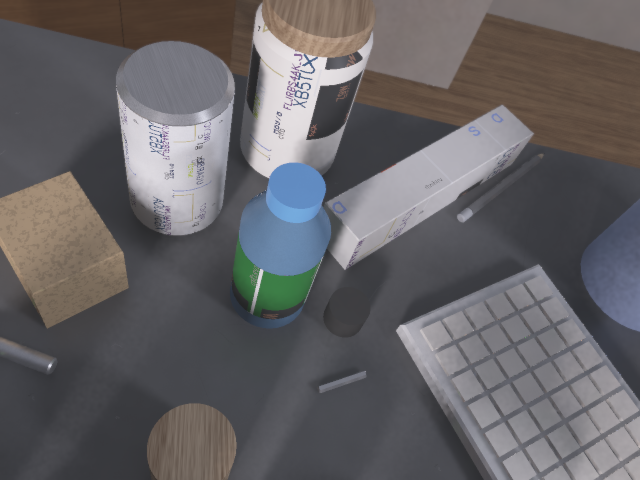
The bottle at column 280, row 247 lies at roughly 326 mm from the camera.
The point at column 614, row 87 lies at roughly 2120 mm from the camera.
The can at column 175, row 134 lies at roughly 334 mm from the camera.
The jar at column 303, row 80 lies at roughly 375 mm from the camera.
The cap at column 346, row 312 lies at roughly 398 mm from the camera.
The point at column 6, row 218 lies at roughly 357 mm from the camera.
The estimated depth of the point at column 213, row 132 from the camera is 347 mm.
